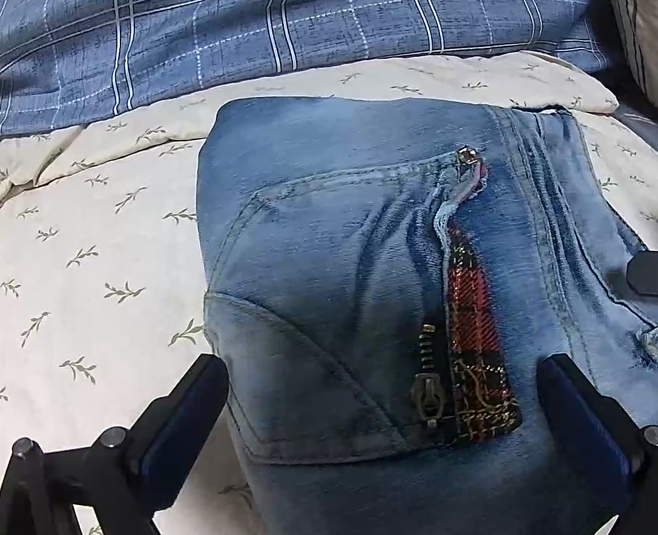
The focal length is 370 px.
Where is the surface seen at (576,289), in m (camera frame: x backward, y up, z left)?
(-0.125, -0.010, -0.098)

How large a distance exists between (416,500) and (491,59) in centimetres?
41.7

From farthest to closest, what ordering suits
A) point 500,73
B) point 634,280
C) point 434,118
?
1. point 500,73
2. point 434,118
3. point 634,280

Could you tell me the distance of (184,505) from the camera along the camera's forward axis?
117 millimetres

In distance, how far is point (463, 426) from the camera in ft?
0.293

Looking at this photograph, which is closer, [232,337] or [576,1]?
[232,337]

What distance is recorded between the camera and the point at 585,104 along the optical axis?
0.920ft

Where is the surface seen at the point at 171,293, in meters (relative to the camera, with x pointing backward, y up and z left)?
(-0.174, -0.013, 0.079)

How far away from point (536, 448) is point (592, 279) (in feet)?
0.282

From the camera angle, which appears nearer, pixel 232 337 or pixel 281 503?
pixel 281 503

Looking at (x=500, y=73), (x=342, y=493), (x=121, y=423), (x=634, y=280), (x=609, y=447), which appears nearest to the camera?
(x=609, y=447)

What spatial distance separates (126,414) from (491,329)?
0.150m

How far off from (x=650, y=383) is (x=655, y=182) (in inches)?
10.66

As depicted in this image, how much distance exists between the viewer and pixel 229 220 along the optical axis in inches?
5.74

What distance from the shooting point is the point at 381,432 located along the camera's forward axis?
0.094 m

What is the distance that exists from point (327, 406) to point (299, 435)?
0.012 meters

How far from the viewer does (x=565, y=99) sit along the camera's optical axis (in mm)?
276

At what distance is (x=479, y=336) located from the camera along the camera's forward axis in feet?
0.333

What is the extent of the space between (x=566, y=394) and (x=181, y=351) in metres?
0.149

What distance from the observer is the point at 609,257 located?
0.137 m

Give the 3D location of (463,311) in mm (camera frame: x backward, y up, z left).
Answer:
(-106, -13, -40)

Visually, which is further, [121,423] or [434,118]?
[434,118]

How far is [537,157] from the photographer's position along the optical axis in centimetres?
15.0
